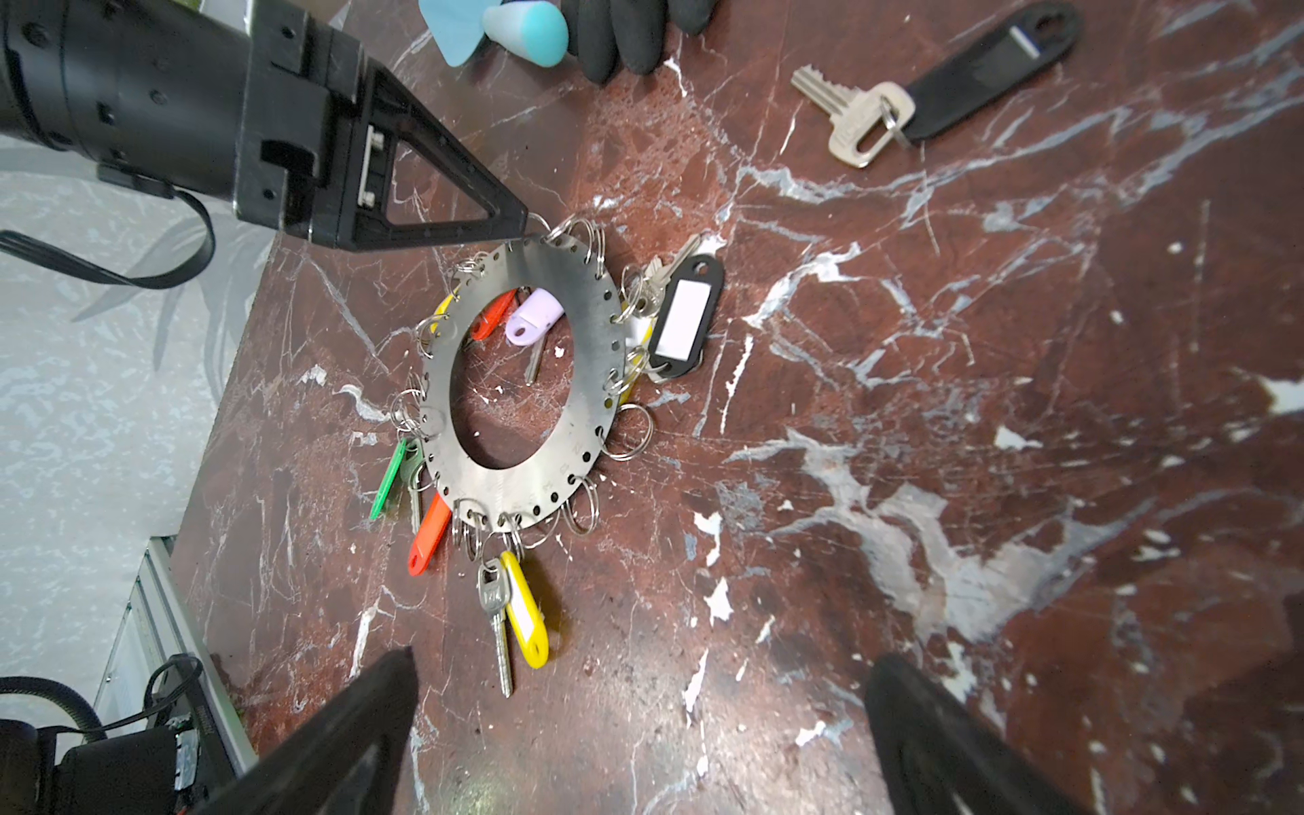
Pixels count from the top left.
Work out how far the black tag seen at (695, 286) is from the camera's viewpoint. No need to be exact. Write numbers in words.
one hundred eighty-two millimetres
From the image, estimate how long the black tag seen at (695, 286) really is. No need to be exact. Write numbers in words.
forty-nine millimetres
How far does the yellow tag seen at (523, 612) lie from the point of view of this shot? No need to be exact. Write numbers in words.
one hundred eighty-nine millimetres
